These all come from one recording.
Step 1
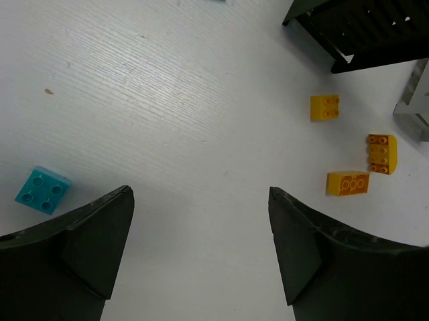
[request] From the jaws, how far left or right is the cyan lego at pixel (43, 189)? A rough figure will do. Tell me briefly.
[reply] 0.14 metres left, more or less.
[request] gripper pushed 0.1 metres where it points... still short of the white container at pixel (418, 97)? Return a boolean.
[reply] True
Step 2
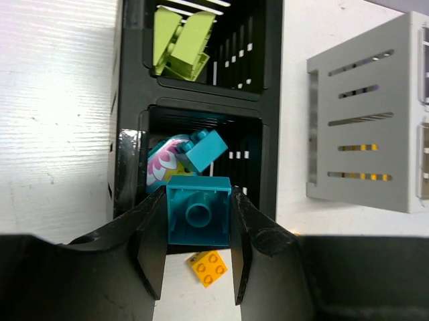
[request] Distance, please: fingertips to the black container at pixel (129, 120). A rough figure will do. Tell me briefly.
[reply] 0.06 metres away.
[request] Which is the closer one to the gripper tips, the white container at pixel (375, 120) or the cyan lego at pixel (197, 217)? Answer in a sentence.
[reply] The answer is the cyan lego.
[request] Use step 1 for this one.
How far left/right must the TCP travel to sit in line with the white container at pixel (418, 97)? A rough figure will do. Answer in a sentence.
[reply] It's 0.33 metres right.
